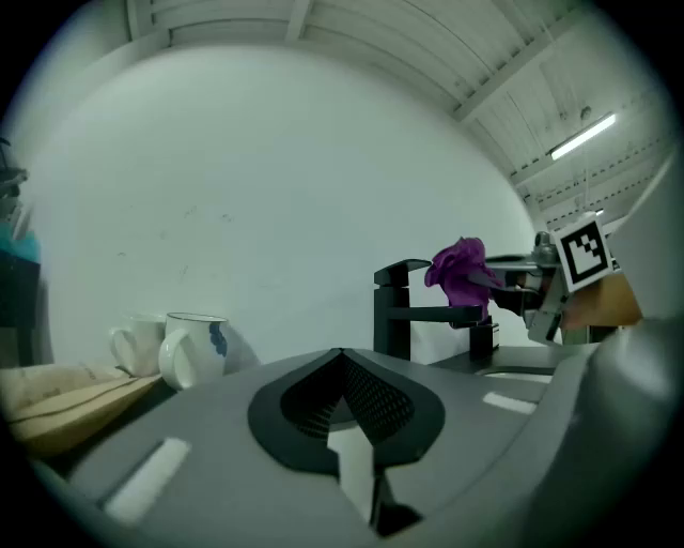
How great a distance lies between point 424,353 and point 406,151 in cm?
59.6

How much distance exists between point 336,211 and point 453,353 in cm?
43.5

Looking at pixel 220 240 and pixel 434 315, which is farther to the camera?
pixel 220 240

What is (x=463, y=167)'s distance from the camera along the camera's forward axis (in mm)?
619

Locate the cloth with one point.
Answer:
(459, 268)

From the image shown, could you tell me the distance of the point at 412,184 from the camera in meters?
0.402

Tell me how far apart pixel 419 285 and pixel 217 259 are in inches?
15.07

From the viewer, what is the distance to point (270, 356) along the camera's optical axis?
0.688 ft

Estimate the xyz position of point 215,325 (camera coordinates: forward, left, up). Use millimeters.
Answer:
(146, 140, -60)

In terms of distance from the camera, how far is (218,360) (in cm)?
14.5

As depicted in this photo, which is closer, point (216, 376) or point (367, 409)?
point (367, 409)

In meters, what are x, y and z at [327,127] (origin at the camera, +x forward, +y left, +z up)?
(0.354, 0.040, 0.394)

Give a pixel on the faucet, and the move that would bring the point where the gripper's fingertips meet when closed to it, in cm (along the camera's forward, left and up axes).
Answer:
(404, 311), offset (7.9, -6.9, 0.4)

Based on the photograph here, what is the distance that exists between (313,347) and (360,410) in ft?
0.542

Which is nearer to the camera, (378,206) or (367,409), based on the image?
(367,409)

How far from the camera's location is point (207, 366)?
0.430 feet

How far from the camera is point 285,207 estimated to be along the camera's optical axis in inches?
10.51

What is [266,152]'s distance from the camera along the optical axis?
277 millimetres

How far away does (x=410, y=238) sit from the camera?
1.153ft
